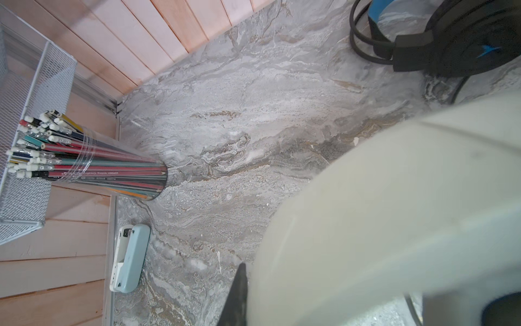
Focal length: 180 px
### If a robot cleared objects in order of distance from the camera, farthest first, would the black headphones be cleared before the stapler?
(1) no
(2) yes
1

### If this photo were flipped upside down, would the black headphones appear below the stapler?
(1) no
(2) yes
2

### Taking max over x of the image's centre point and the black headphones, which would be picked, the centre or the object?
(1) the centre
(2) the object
2

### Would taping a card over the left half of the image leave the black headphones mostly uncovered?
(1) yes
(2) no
1

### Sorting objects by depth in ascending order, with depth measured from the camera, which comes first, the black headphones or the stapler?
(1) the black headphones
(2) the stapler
1

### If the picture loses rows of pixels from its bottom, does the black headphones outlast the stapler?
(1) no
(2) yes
2

